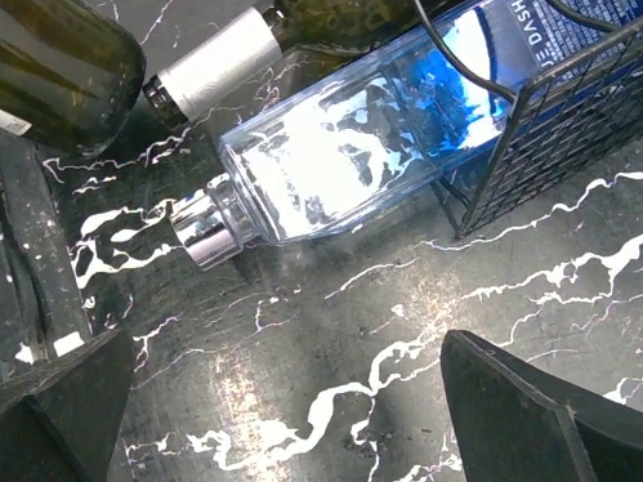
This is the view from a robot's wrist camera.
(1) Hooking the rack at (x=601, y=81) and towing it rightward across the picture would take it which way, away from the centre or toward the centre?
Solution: Away from the centre
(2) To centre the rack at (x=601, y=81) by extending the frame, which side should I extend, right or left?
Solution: Right
